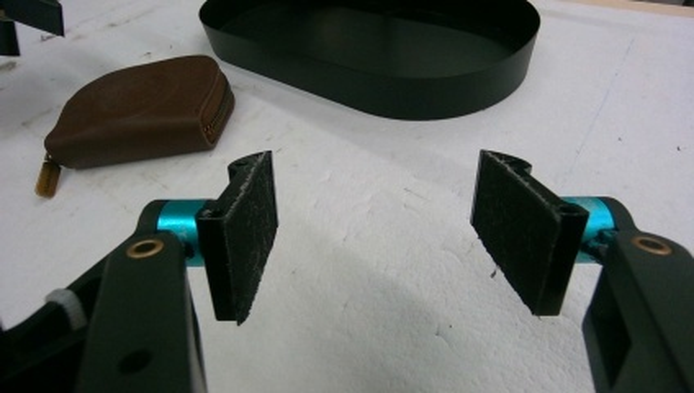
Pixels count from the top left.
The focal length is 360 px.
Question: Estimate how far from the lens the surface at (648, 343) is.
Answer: 5 centimeters

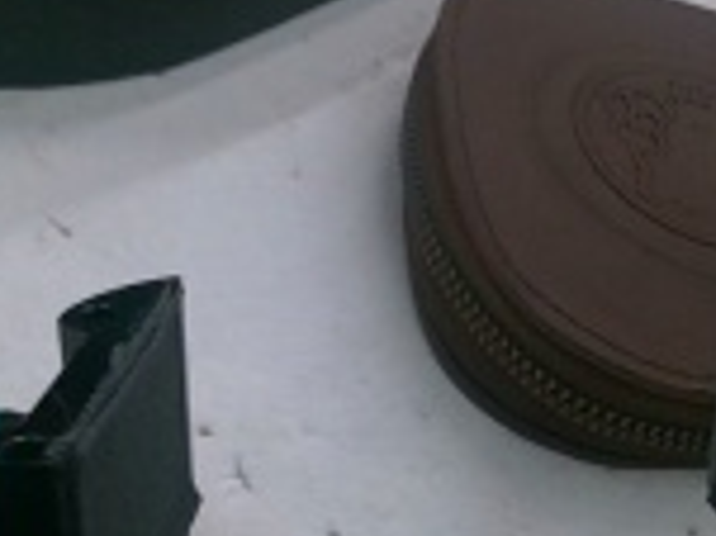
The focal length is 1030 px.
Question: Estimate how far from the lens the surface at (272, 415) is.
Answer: 16 centimeters

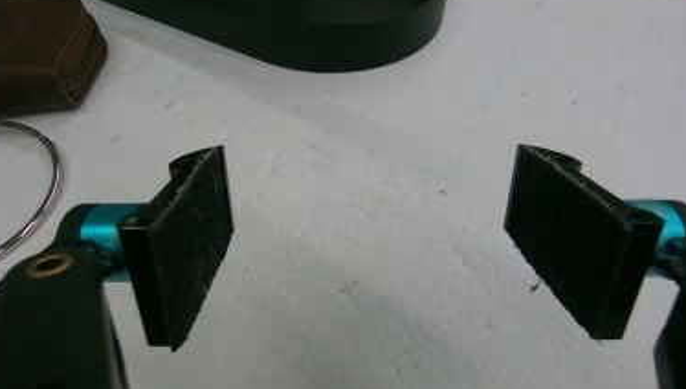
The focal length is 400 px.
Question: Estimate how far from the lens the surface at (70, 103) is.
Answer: 20 centimeters

